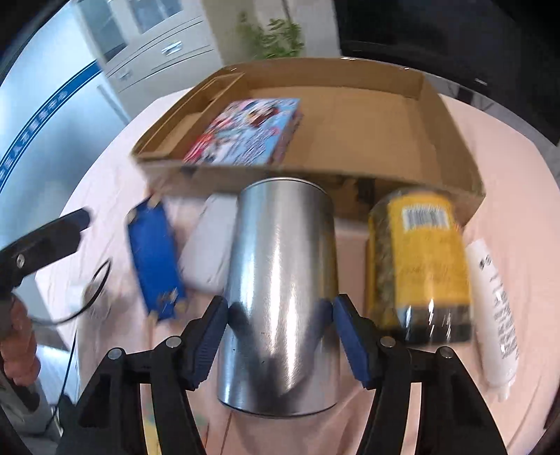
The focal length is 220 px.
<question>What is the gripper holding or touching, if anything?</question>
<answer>A shiny silver metal cylinder</answer>
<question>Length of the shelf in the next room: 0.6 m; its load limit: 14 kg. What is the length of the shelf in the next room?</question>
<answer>0.6 m</answer>
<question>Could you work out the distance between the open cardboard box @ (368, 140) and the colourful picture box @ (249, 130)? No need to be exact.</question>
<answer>18 cm.</answer>
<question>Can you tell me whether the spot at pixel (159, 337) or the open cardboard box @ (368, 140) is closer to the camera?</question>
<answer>The spot at pixel (159, 337).</answer>
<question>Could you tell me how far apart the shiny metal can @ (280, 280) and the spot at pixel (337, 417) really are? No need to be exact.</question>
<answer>16 cm.</answer>
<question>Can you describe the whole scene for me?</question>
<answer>A black two-fingered gripper is closed around a shiny metal cylinder above a table with a pale pink cover. Behind it is an open cardboard box with a colourful picture box in it, and other items such as a yellow and black container and a white bottle lie around. A hand and some black equipment show at the left edge.</answer>
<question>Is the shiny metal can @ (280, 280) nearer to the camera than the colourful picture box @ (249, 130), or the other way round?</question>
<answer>The shiny metal can.</answer>
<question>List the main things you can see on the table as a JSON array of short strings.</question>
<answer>["cardboard box", "colourful picture box", "silver metal cylinder", "yellow and black container", "white tube-shaped bottle", "blue object"]</answer>
